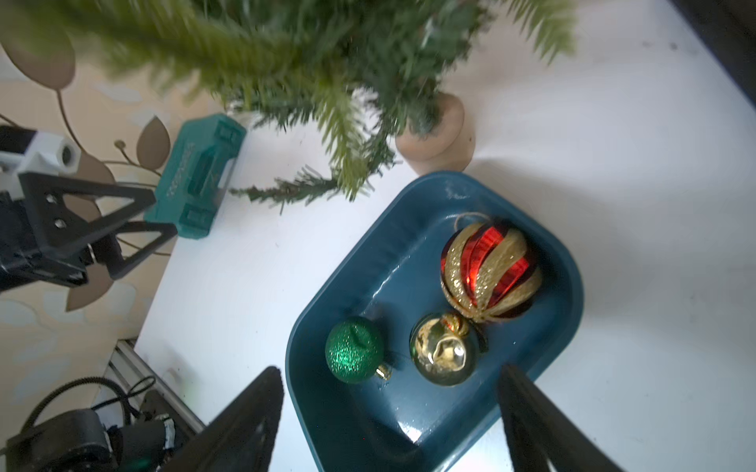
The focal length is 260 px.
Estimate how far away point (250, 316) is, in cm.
39.9
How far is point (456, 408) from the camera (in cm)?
23.4
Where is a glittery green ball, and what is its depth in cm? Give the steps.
Pixel: (355, 341)
Edges: (327, 363), (381, 337)
Size in pixels = √((381 − 327)² + (363 − 337)²) = 60 px
Physical size ≈ 5.6 cm
Distance = focal length × physical size / size in pixels = 260 × 5.6 / 60 = 24.3 cm
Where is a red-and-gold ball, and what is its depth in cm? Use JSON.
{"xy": [492, 276], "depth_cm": 18.6}
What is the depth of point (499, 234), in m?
0.20
